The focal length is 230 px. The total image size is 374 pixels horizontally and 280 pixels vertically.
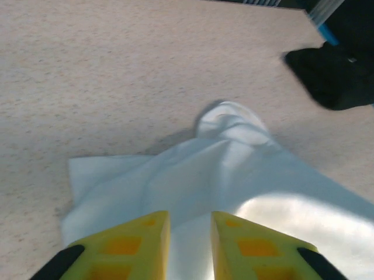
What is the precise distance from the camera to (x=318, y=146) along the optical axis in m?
0.43

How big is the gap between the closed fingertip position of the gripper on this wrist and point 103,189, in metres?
0.21

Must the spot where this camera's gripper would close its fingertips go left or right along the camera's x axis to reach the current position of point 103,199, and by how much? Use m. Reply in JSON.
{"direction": "left", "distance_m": 0.102}

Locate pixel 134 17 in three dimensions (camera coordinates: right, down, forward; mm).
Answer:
(-101, -238, 437)

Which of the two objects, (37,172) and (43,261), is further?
(37,172)

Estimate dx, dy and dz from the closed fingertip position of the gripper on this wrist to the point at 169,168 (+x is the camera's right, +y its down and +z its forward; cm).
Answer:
(-2.2, 0.0, 17.9)

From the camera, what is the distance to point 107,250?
6.8 centimetres

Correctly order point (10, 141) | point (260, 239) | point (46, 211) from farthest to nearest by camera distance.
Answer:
point (10, 141) > point (46, 211) > point (260, 239)

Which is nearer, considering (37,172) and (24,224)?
(24,224)

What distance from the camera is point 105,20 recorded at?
1.344ft

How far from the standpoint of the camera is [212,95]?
406mm

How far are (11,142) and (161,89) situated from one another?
8.56 inches

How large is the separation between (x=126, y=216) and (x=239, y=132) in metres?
0.19

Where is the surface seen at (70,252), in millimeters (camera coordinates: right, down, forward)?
(-32, 31, 62)

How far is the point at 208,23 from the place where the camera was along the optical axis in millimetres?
502

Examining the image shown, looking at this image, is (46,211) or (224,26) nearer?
(46,211)

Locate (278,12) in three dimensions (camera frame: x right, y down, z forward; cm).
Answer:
(25.3, -35.4, 62.6)

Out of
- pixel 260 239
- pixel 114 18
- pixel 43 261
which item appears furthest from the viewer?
pixel 114 18

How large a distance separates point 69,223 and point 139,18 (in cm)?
38.2

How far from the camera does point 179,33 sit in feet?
1.50

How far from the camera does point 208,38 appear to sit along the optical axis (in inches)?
18.79

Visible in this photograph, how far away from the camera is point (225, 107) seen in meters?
0.37

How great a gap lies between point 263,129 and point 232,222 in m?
0.34

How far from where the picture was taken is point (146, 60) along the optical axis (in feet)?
1.30

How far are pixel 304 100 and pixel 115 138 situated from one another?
398 mm

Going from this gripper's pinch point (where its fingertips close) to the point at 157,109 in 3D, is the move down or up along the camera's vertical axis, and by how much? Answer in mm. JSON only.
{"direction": "up", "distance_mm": 82}

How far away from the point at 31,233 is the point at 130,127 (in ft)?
0.55
